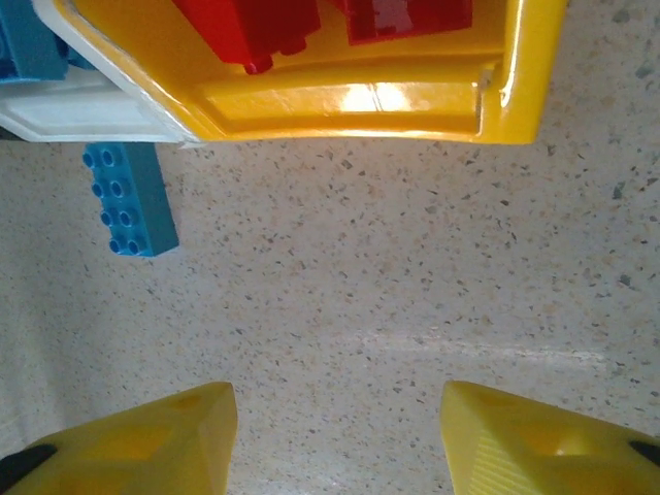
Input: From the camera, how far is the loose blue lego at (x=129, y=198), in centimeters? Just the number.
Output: 21.2
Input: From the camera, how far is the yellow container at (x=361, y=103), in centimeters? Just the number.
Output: 12.0
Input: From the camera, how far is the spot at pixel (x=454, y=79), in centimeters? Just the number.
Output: 10.2
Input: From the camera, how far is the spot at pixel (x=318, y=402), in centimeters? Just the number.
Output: 23.1
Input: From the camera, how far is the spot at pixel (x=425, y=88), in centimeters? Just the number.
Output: 10.7
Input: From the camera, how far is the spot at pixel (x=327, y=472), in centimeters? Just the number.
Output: 25.0
